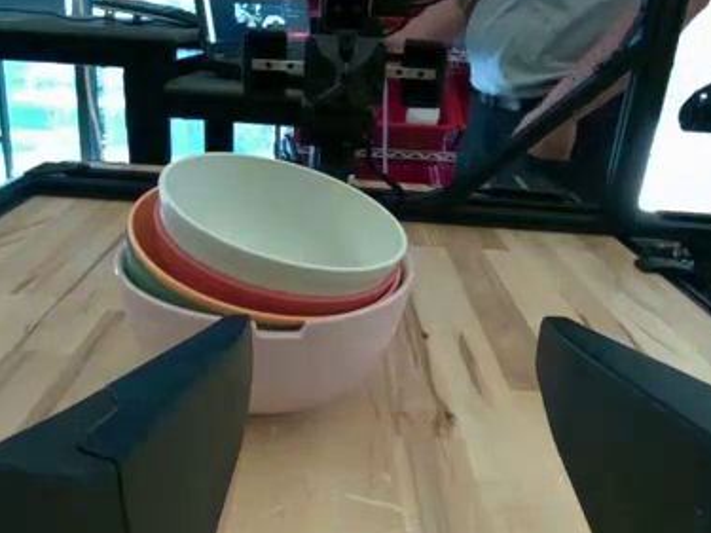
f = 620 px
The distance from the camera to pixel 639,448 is eight centimetres.
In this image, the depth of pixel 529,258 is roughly seventy centimetres.
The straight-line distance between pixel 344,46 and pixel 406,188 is thirty-nine centimetres.
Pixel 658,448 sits seven centimetres from the camera.
